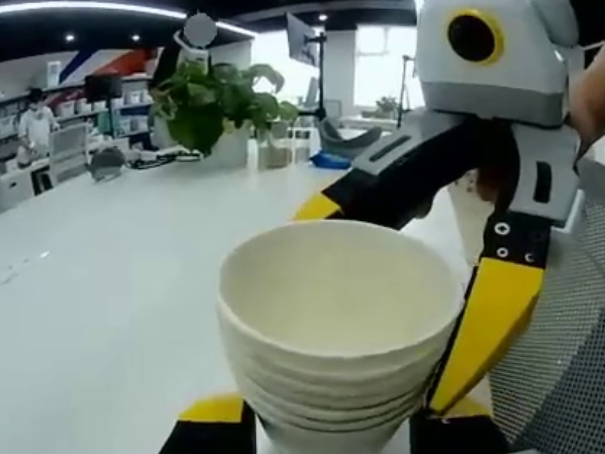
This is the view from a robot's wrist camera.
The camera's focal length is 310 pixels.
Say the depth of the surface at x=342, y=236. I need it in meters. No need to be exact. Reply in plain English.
Relative to the camera, the surface at x=342, y=236 sits at a depth of 0.11m.
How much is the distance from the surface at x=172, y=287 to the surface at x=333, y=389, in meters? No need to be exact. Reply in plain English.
The straight-line distance between the surface at x=172, y=287 and the surface at x=333, y=389 is 0.27m.
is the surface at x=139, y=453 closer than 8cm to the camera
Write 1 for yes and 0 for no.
0
